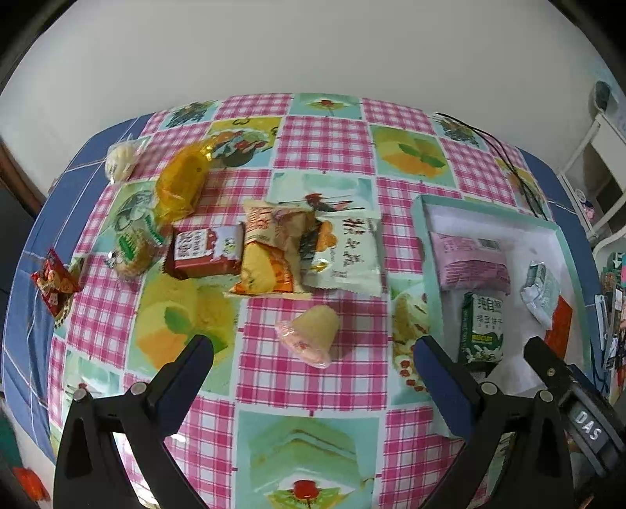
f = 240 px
(1) Which is farther from the spot the photo was taken from, the spot at x=222, y=366 or the spot at x=179, y=376?
Solution: spot at x=222, y=366
(2) Between the spot at x=397, y=416 and the spot at x=184, y=254, which is at greater depth?
Solution: spot at x=184, y=254
(3) Camera-to-spot at x=384, y=400 range, in mm? Digits only.
Solution: 168
